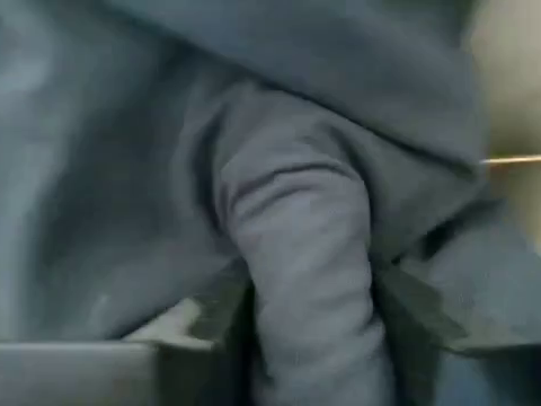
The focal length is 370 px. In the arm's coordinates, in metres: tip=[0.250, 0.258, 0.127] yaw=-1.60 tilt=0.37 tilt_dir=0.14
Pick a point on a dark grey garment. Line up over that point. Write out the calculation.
Dark grey garment: pixel (302, 306)
Going straight down, the gripper lands at: (310, 270)
Error right in the picture ~ -0.002 m
Error up in the picture ~ -0.002 m
Picture right, in the arm's axes = (cos(yaw), sin(yaw)) = (cos(-1.60), sin(-1.60)) = (-0.029, -1.000)
Picture up, in the arm's axes = (-sin(yaw), cos(yaw)) = (1.000, -0.029)
Move = error right * picture right + error up * picture up = -0.002 * (-0.029, -1.000) + (-0.002) * (1.000, -0.029) = (-0.002, 0.002) m
New position = tip + move = (0.250, 0.258) + (-0.002, 0.002) = (0.248, 0.260) m
Length of the move = sqrt((-0.002)**2 + 0.002**2) = 0.003 m
Already lined up (within 0.02 m)? 0.003 < 0.02, so yes
